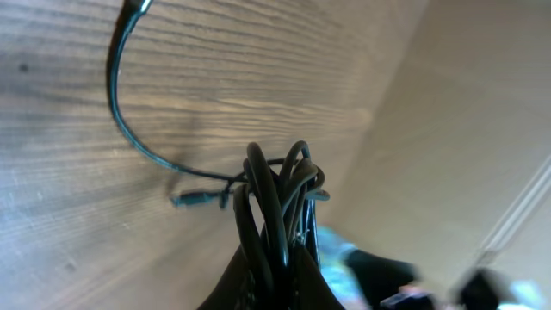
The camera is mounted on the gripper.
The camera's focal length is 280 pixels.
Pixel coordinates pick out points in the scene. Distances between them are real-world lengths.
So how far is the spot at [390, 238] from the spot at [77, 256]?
about 878 mm
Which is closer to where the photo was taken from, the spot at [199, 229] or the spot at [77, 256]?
the spot at [77, 256]
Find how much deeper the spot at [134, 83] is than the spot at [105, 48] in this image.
about 25 mm
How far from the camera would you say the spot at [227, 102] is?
about 271 mm
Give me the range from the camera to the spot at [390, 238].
about 894 mm
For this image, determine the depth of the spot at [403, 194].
about 858 mm
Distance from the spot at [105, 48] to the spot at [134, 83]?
about 29 mm
